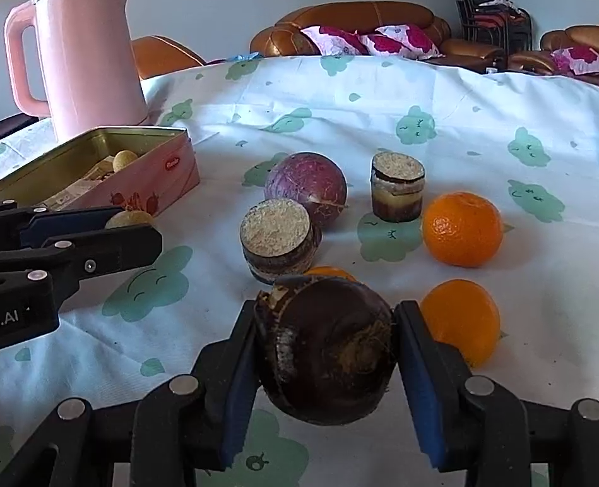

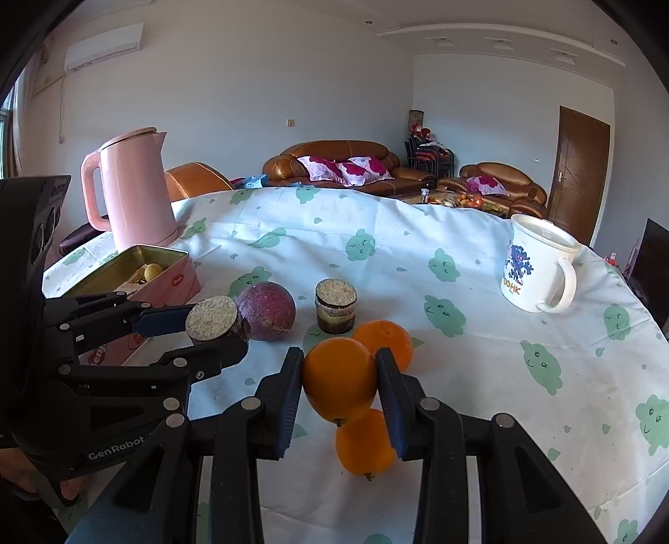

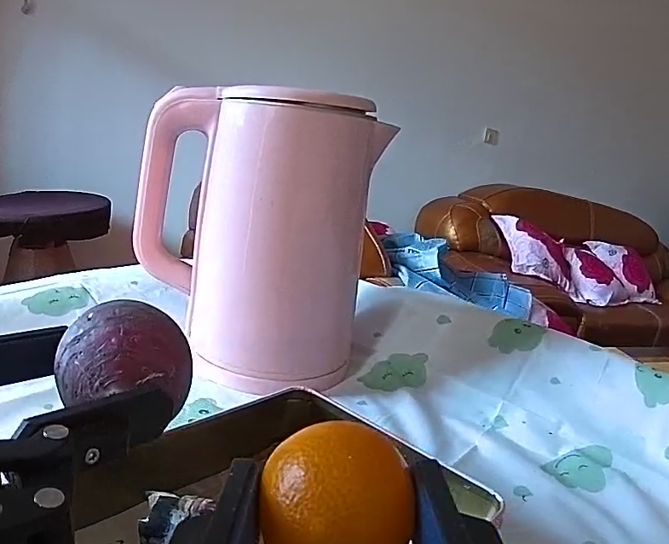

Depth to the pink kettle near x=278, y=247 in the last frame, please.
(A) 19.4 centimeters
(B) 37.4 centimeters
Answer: (B)
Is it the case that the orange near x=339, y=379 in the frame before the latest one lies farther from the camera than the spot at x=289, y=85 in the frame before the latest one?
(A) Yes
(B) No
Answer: (B)
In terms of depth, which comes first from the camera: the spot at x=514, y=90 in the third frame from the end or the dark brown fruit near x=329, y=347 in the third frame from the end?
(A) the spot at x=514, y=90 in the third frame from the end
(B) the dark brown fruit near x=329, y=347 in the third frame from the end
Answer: (B)
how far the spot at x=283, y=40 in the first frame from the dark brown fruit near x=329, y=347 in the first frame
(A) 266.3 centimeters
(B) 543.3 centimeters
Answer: (A)
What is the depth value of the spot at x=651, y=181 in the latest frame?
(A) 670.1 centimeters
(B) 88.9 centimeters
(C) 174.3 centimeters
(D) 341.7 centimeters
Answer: (D)
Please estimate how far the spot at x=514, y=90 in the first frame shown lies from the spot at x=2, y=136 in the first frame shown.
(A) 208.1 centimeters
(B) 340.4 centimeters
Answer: (A)
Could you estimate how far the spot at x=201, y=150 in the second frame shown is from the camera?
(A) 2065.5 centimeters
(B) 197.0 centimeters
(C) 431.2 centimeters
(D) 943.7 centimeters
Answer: (B)
